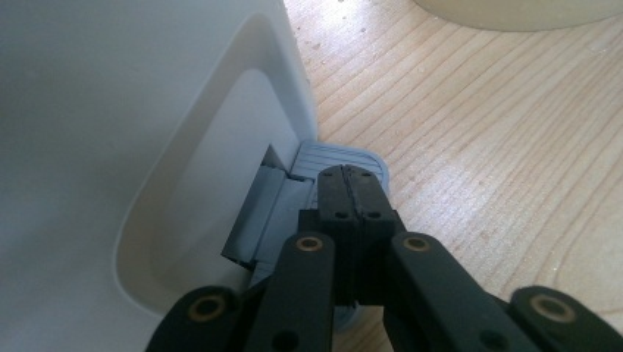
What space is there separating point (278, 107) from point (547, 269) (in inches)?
3.95

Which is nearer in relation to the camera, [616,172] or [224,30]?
[224,30]

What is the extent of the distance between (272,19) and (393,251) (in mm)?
66

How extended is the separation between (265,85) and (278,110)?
14 mm

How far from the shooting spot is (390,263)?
7.1 cm

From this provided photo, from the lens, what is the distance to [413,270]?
0.062 metres

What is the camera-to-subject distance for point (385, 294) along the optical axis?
3.05 inches

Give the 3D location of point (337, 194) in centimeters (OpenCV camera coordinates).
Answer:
(0.7, 0.5, 8.7)

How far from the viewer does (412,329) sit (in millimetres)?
63

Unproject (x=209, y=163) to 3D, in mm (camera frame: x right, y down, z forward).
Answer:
(-25, -3, 79)

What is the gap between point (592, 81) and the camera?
12.4cm

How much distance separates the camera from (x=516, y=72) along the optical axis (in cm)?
13.5

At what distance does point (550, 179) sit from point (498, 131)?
1.00 inches

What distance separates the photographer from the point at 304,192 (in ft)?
0.346

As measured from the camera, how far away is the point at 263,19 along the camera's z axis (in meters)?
0.080

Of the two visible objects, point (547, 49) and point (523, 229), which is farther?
point (547, 49)

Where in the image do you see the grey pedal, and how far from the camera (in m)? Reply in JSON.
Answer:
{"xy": [346, 156], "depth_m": 0.114}

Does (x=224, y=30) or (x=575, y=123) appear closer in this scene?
(x=224, y=30)
